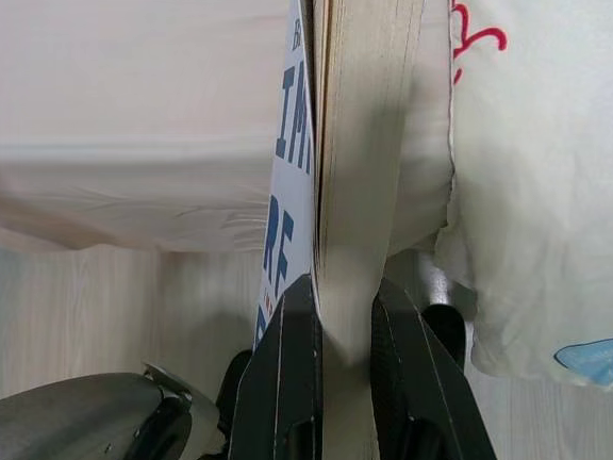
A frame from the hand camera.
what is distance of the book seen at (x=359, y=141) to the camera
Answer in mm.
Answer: 79 mm
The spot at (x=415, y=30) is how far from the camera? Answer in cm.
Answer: 7.6 cm
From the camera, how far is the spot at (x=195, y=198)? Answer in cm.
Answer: 34.7 cm
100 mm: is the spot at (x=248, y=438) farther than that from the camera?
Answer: no
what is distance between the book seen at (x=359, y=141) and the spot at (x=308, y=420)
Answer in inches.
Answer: 1.9 in
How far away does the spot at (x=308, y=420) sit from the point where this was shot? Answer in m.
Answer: 0.063 m
